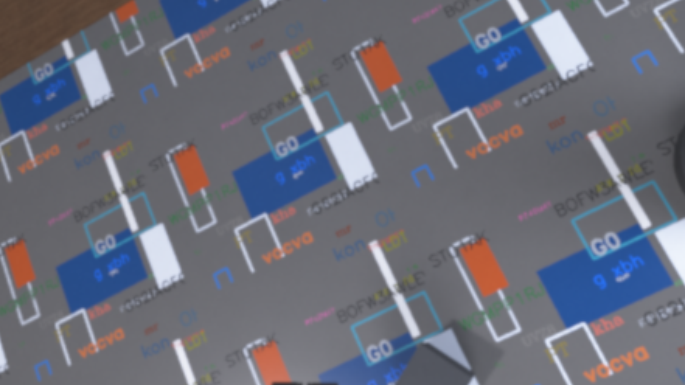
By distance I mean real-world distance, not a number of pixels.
the spot at pixel (598, 202) to the spot at pixel (361, 374) straight line	203 millimetres
measured distance the spot at pixel (44, 27) to the spot at pixel (469, 283)	1680 millimetres
3D distance between the spot at pixel (13, 128) and the spot at pixel (583, 376)	505 millimetres
measured depth of the spot at pixel (274, 174)	473 millimetres
the spot at pixel (583, 376)-to-spot at pixel (13, 128) depth gap	155 millimetres
the spot at pixel (598, 202) observed depth	410 millimetres
